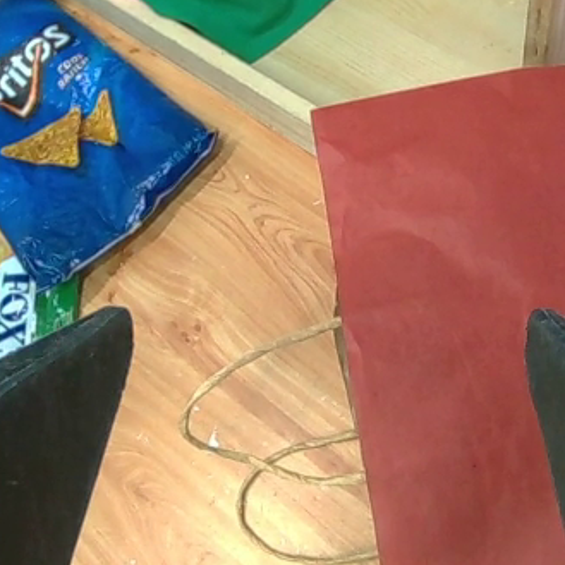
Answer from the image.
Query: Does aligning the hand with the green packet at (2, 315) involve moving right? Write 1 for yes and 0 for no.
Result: 0
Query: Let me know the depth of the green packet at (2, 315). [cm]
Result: 48.5
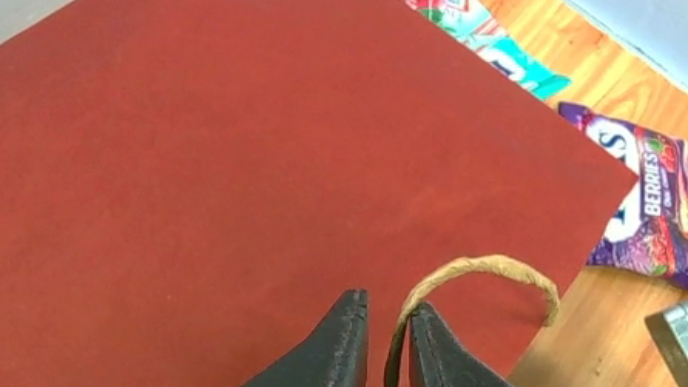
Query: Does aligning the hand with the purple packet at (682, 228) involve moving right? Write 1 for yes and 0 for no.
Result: 1
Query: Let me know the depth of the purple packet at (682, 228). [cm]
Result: 41.6
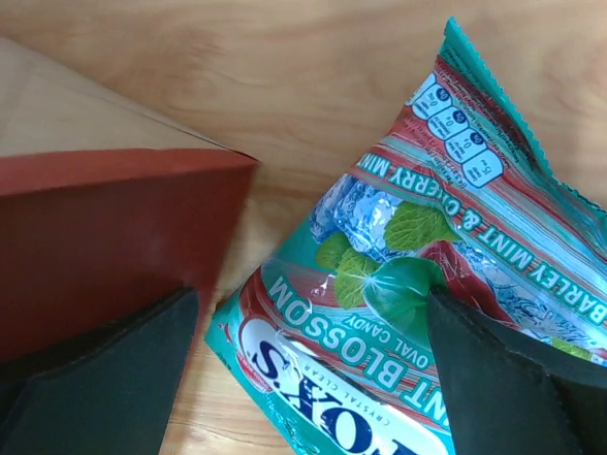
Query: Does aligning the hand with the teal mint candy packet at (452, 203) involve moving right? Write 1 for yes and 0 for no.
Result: 1
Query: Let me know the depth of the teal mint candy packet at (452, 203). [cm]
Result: 12.9
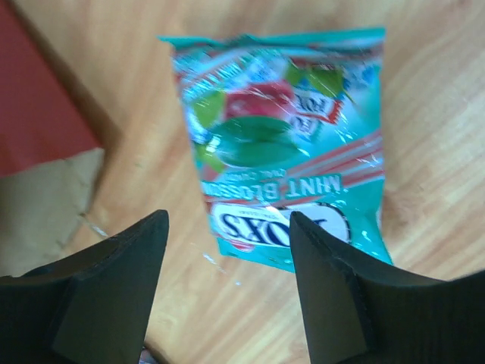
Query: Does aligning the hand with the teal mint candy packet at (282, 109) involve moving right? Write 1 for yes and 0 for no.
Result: 1
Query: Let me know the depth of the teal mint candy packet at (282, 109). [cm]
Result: 15.8
